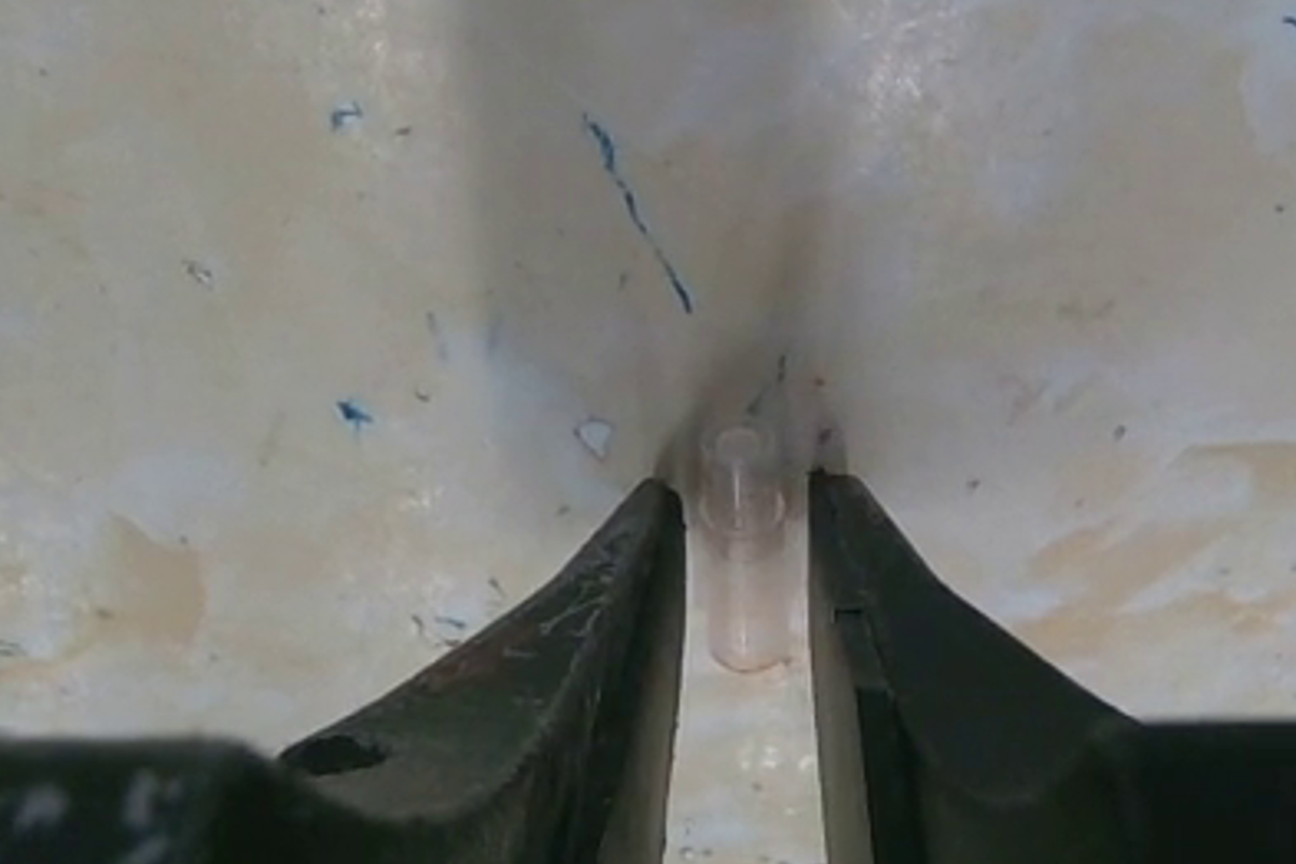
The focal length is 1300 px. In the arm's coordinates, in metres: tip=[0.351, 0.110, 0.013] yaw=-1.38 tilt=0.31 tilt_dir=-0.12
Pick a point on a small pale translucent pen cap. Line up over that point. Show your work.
Small pale translucent pen cap: at (746, 572)
Where the gripper would land: (745, 479)
Gap right in the image ≈ 0.000 m
Gap up in the image ≈ -0.015 m
Image right, in the arm's axes = (cos(yaw), sin(yaw)) = (cos(-1.38), sin(-1.38)) = (0.190, -0.982)
Image up, in the arm's axes = (-sin(yaw), cos(yaw)) = (0.982, 0.190)
Move = gap right × image right + gap up × image up = 0.000 × (0.190, -0.982) + (-0.015) × (0.982, 0.190) = (-0.015, -0.003) m
Goal = tip + move = (0.351, 0.110) + (-0.015, -0.003) = (0.336, 0.107) m
Length of the move = √((-0.015)² + (-0.003)²) = 0.015 m
Lined up before moving (within 0.02 m)? 0.015 < 0.02, so yes
